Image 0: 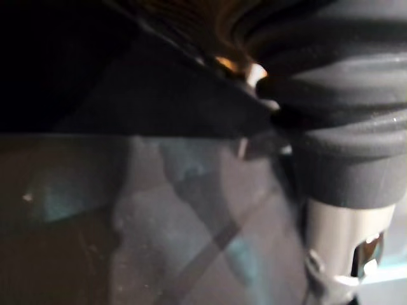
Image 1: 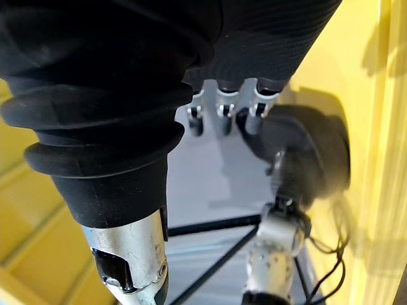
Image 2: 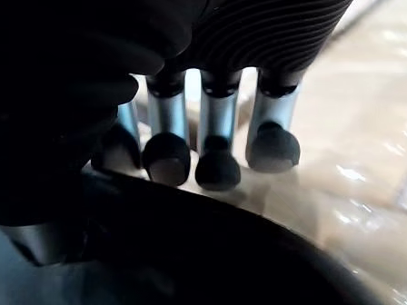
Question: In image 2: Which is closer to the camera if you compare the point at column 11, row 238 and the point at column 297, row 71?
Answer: Of the point at column 297, row 71 and the point at column 11, row 238, the one nearer the lens is the point at column 11, row 238.

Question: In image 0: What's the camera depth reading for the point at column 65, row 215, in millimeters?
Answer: The distance from the camera to the point at column 65, row 215 is 65mm.

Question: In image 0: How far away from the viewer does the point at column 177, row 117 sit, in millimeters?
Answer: From the lens, the point at column 177, row 117 is about 83mm away.

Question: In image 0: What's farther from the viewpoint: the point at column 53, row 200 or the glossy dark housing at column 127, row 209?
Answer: Of the point at column 53, row 200 and the glossy dark housing at column 127, row 209, the more remote from the camera is the glossy dark housing at column 127, row 209.

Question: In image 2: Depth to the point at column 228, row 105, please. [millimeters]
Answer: The camera sees the point at column 228, row 105 at a depth of 124mm.

